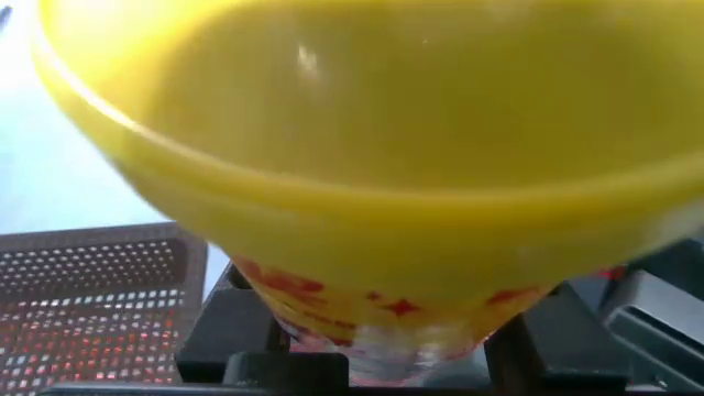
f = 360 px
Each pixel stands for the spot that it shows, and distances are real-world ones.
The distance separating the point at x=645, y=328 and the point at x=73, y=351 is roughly 59 cm.
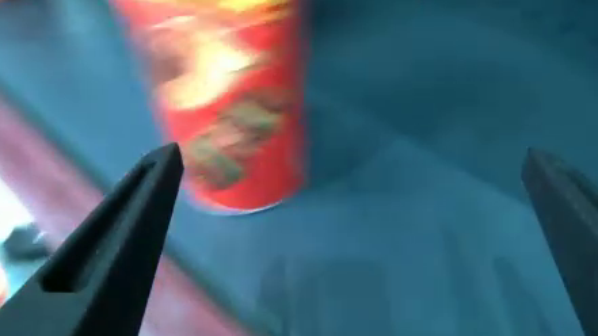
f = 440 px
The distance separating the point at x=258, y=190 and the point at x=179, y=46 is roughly 9 cm.
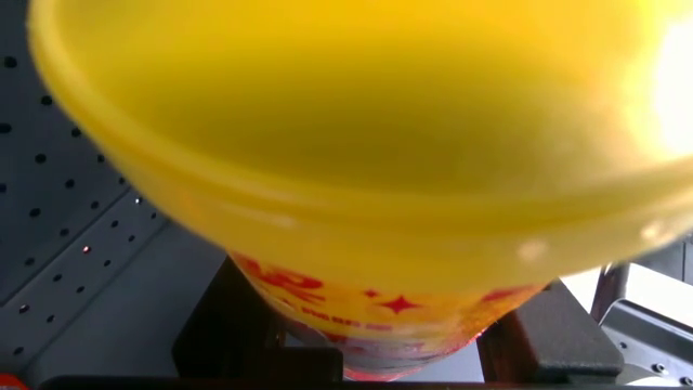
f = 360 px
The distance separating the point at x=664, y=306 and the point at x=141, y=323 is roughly 51 cm.
